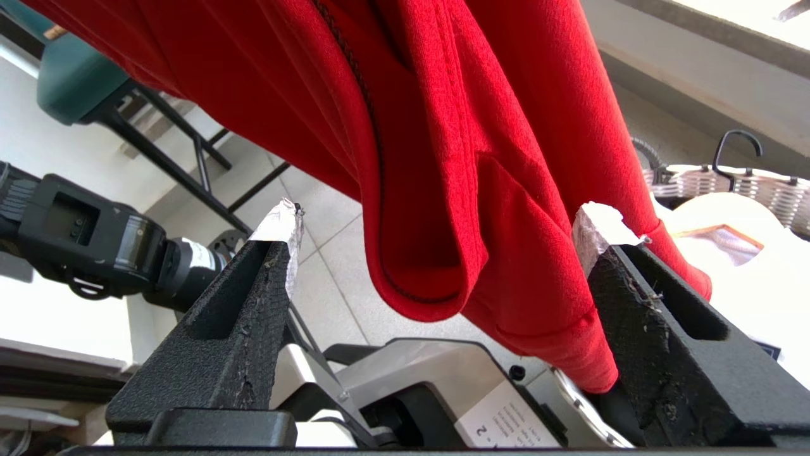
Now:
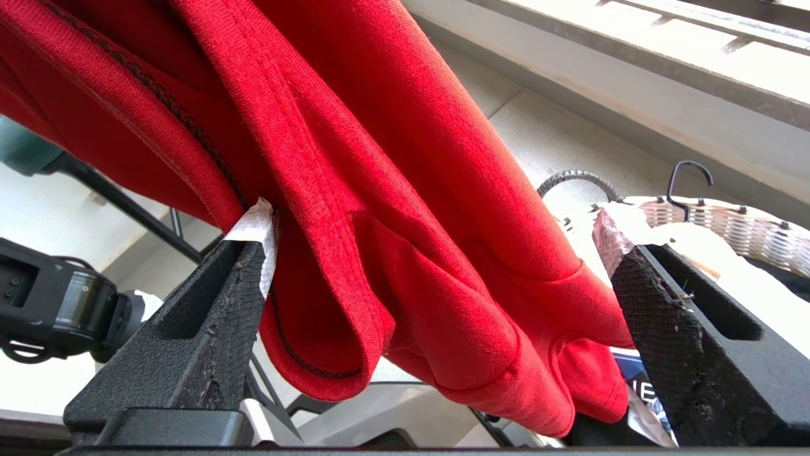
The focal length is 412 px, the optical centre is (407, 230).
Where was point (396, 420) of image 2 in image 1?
[424, 374]
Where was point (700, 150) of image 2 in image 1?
[745, 122]
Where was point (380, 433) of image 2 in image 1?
[407, 385]
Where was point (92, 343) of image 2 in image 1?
[146, 285]
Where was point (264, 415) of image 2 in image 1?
[306, 359]
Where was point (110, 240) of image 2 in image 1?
[140, 193]
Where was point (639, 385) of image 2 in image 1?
hidden
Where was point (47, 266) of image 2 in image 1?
[106, 209]
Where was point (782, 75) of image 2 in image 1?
out of view
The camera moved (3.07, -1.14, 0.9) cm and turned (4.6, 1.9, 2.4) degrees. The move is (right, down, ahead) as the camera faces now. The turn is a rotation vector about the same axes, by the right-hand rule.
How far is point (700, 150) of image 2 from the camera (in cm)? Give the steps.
Match in image 1: (745, 122)
Lens distortion: small
Corrected for the turn = (745, 122) rotated by (-4.6, -1.9, -2.4) degrees = (713, 146)
Parallax in x = 713 - 700 = 13 px
Pixels from centre = 713 - 407 = 306 px
Depth = (focal length × move right - pixels from centre × move ahead) / parallax = (412 × 3.07 - 306 × 0.9) / 13 = (1264.84 - 275.4) / 13 = 989.44 / 13 = 76.1 cm
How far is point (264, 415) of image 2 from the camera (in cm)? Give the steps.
Match in image 1: (306, 359)
Lens distortion: small
Corrected for the turn = (306, 359) rotated by (-4.6, -1.9, -2.4) degrees = (295, 402)
Parallax in x = 295 - 264 = 31 px
Pixels from centre = 295 - 407 = -112 px
Depth = (focal length × move right - pixels from centre × move ahead) / parallax = (412 × 3.07 - (-112) × 0.9) / 31 = (1264.84 - (-100.8)) / 31 = 1365.64 / 31 = 44.1 cm
